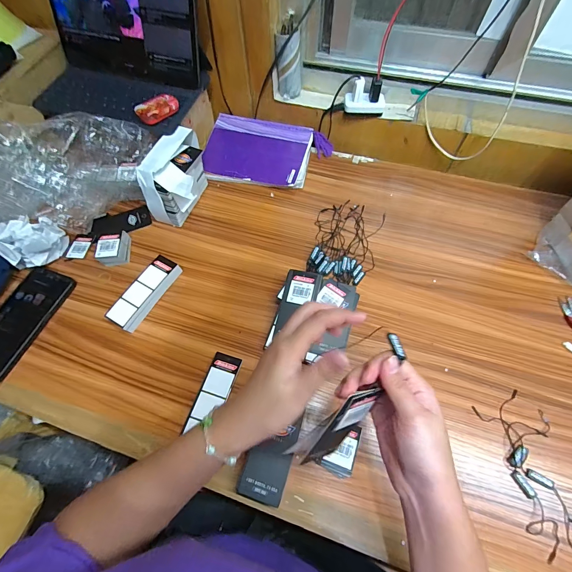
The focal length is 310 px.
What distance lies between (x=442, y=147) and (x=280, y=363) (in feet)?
1.756

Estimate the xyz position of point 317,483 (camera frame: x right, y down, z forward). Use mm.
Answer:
(37, 237, 368)

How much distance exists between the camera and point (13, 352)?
43.8 cm

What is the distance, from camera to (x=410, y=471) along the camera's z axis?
0.238 meters

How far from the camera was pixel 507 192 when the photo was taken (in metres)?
0.551

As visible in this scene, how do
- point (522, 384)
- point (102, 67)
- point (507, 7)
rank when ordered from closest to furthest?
point (522, 384)
point (507, 7)
point (102, 67)

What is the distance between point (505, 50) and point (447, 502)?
629 mm

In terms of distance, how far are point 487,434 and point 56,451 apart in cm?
64.6

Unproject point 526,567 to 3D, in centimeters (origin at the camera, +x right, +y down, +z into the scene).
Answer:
(25.5, 29.9, 32.6)

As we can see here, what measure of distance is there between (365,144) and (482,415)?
0.515m

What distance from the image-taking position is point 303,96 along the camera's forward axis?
0.611 metres

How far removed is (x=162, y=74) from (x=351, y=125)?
0.358 metres

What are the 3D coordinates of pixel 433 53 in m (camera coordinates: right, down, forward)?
(0.263, -0.415, 0.550)

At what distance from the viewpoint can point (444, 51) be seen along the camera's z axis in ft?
1.778

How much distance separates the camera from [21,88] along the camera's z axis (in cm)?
53.2

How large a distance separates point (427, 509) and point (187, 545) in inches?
8.05

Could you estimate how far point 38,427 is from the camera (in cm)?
47.1

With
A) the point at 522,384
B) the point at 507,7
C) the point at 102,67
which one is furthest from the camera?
the point at 102,67

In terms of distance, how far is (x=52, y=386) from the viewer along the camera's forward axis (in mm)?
437

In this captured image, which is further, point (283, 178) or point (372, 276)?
point (283, 178)

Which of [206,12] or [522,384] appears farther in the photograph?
[206,12]

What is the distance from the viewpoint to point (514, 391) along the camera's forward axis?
0.407 meters

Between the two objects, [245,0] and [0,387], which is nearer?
[0,387]
